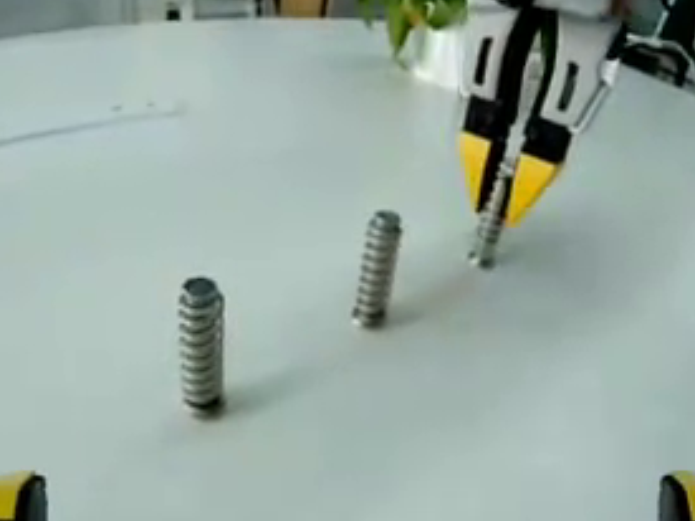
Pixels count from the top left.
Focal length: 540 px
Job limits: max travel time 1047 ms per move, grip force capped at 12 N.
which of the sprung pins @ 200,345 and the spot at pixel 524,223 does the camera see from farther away The spot at pixel 524,223 sits farther back.
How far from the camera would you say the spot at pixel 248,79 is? Roughly 25.2 in from the viewpoint.
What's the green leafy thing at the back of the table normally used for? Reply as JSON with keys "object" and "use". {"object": "potted plant", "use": "decoration"}
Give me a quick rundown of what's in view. Metal parts with coils around them stand in a diagonal row on a pale tabletop. A white and black gripper with yellow tips is at the furthest one, and there's a leafy plant in a white pot behind. Two more yellow and black tips show at the bottom corners.
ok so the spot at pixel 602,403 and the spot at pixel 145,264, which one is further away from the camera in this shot The spot at pixel 145,264 is further away.
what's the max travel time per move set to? The max travel time is 1047 ms per move.
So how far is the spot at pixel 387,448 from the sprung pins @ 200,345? Straight line: 3.2 in.
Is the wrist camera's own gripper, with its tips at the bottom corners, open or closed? Wide open.
